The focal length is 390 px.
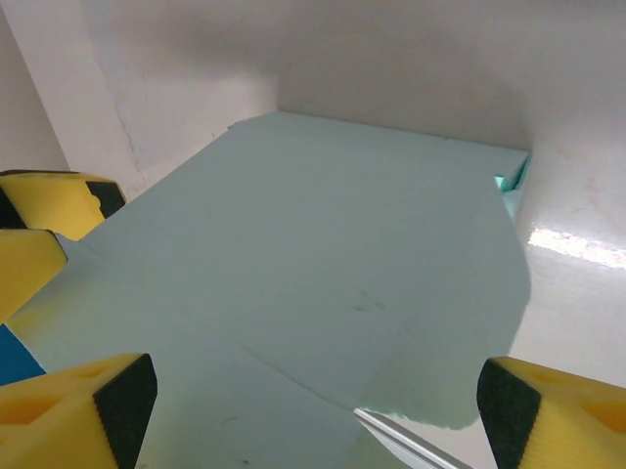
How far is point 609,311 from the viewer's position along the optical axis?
0.177m

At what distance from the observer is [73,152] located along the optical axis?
50.5cm

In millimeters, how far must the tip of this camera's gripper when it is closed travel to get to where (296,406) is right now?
19

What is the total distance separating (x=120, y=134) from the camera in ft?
1.295

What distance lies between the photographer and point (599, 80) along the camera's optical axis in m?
0.142

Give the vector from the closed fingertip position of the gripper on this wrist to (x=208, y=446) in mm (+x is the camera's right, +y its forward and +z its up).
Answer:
(-28, 7, -22)

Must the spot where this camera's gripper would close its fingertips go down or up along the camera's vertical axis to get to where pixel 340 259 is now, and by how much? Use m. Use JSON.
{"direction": "up", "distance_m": 0.025}

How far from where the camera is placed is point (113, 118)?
1.278 feet

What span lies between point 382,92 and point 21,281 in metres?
0.176

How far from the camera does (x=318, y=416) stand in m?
0.104

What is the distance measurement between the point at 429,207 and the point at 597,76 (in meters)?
0.077

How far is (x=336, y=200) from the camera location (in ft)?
0.534

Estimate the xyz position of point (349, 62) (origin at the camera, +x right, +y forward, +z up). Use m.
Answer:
(0.020, 0.201, 0.090)

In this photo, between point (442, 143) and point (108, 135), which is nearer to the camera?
point (442, 143)

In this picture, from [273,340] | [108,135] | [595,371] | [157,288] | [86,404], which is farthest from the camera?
[108,135]

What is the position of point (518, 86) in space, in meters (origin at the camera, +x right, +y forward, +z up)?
(0.087, 0.159, 0.062)

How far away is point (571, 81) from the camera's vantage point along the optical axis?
0.147 m

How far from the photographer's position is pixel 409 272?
13.3 cm

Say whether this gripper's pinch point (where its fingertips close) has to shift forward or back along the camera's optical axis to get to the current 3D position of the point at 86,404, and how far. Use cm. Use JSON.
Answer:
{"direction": "back", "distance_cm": 2.6}

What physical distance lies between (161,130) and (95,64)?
0.102m

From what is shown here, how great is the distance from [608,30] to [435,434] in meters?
0.284

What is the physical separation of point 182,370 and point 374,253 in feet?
0.246

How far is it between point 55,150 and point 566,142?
0.636 metres

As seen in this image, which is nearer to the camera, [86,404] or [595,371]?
[86,404]

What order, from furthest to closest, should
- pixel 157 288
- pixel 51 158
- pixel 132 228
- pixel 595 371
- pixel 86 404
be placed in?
pixel 51 158 → pixel 595 371 → pixel 132 228 → pixel 157 288 → pixel 86 404

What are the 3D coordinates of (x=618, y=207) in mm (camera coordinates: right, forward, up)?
(126, 156, 11)

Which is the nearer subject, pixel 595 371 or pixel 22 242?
pixel 22 242
